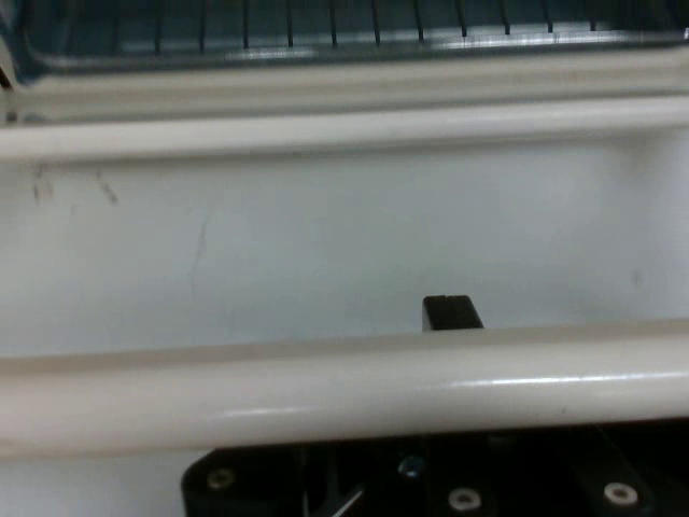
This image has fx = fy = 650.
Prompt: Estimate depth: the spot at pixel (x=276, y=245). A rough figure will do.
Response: Depth: 327 millimeters.

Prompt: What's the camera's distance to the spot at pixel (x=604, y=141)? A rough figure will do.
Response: It's 354 millimeters away.

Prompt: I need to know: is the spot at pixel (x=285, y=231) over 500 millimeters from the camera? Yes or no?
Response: no

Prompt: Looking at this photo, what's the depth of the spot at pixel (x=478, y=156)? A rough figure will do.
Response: Depth: 349 millimeters.

